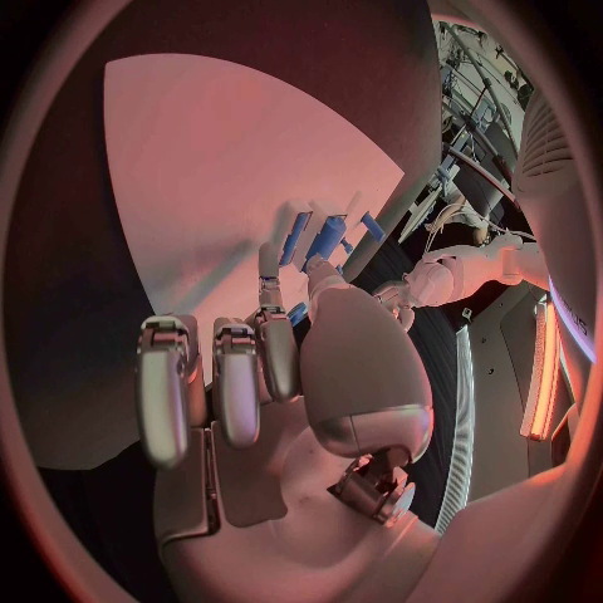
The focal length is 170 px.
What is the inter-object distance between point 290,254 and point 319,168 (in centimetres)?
6.8

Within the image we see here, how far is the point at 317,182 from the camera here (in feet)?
0.435

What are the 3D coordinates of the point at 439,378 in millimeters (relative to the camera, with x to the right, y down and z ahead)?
(1596, 703, 1429)

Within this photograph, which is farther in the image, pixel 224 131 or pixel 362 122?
pixel 362 122

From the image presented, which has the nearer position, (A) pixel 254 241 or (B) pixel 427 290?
(A) pixel 254 241

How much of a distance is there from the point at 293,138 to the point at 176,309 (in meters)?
0.133

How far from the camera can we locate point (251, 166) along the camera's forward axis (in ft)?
0.282

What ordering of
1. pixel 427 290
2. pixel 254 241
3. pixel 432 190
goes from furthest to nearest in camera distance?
1. pixel 432 190
2. pixel 427 290
3. pixel 254 241

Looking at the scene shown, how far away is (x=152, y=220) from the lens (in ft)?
0.209

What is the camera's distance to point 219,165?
0.072 meters

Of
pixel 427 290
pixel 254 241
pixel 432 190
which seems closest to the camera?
pixel 254 241

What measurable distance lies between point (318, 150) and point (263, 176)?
48mm

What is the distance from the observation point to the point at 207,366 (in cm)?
24.0

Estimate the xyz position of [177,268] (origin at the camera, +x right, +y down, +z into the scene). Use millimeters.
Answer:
(-79, -17, 95)

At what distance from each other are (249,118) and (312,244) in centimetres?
11.2

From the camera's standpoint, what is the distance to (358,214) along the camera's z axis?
223mm

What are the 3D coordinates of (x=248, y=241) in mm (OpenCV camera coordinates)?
(-39, -38, 129)

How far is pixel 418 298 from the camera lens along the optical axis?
0.361 meters

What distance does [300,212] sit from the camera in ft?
0.416

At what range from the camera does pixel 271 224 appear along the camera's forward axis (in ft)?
0.439

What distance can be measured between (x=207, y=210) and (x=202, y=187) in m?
0.013

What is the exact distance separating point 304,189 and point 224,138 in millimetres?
78

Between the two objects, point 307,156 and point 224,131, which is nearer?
point 224,131
